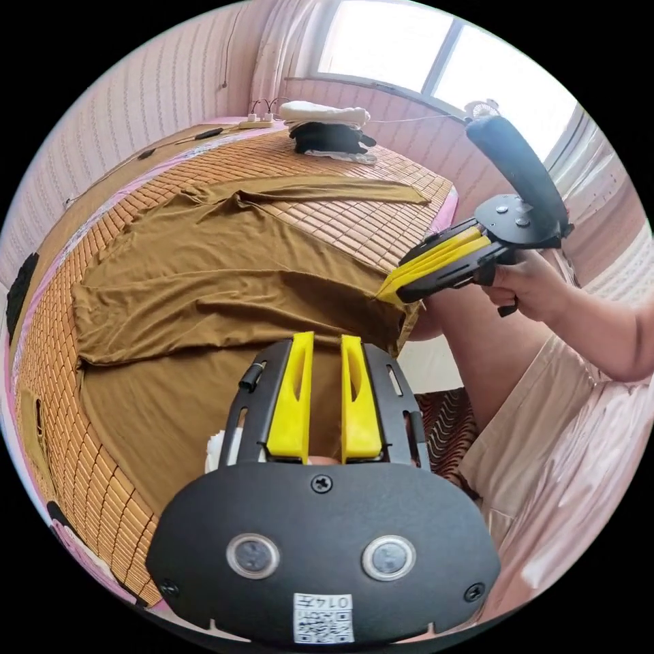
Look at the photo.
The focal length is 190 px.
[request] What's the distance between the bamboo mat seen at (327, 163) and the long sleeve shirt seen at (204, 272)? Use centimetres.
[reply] 51.5 cm
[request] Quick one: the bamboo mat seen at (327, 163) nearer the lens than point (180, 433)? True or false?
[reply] false
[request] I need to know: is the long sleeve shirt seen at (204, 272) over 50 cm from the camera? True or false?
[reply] false
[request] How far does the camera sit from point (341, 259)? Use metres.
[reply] 0.287 m
